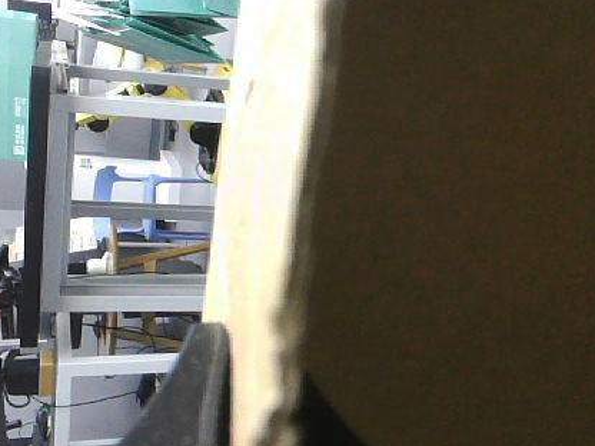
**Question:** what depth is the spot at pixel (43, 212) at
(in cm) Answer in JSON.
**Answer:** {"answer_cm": 198}

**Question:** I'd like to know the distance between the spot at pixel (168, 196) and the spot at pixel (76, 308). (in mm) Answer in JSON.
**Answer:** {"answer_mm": 3125}

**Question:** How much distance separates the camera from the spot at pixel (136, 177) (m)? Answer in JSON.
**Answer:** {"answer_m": 5.50}

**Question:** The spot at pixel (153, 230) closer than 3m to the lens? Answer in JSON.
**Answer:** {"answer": false}

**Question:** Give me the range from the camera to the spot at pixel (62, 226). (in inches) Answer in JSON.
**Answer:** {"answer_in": 81}

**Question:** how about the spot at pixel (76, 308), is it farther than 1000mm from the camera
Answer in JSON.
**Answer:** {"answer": true}

